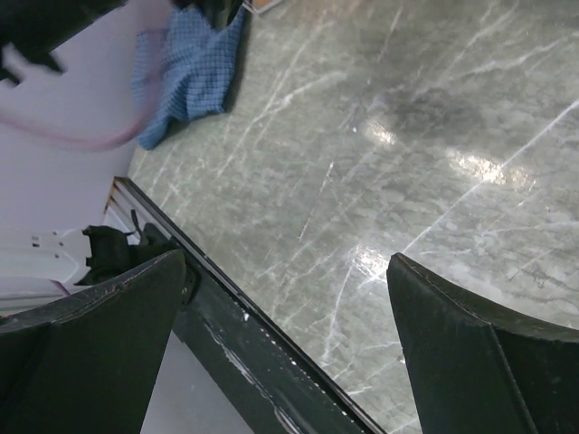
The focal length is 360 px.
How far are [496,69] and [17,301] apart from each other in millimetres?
932

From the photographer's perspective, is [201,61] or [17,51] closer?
[17,51]

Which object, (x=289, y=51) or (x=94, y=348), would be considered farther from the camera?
(x=289, y=51)

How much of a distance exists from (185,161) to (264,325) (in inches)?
12.75

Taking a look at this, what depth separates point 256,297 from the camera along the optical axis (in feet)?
1.56

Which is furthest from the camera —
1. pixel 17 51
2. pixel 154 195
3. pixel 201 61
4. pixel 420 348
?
pixel 154 195

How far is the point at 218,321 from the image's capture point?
1.695 feet

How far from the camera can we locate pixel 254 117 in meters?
0.52

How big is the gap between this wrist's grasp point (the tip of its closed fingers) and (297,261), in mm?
289

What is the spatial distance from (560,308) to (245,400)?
1.219 feet

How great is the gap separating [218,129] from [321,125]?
0.21 meters

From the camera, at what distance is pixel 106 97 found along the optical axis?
708 millimetres

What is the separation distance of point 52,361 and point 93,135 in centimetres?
77.3

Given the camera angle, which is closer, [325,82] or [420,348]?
[420,348]

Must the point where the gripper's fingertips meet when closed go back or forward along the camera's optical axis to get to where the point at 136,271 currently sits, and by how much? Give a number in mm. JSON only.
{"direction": "back", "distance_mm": 33}

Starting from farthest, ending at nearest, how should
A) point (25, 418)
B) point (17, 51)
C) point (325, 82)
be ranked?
point (325, 82), point (17, 51), point (25, 418)

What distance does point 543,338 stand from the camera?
0.197 ft

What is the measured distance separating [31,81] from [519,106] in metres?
0.74

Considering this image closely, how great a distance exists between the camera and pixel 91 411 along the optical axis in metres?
0.09

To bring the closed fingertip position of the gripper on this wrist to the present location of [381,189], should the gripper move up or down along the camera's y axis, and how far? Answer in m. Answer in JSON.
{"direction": "up", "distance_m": 0.046}

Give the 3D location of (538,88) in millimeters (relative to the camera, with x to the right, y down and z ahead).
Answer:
(199, -104, 288)

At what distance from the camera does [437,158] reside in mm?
337

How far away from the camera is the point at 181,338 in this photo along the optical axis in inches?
22.39

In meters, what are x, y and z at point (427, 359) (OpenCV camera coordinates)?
(0.038, 0.042, 0.102)

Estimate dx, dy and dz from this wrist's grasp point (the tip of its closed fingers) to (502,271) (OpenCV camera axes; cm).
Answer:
(17.6, 2.8, 14.3)

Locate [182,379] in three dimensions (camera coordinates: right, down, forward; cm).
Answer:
(-18.1, 26.0, 56.0)

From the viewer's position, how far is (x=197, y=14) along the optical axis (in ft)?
1.84
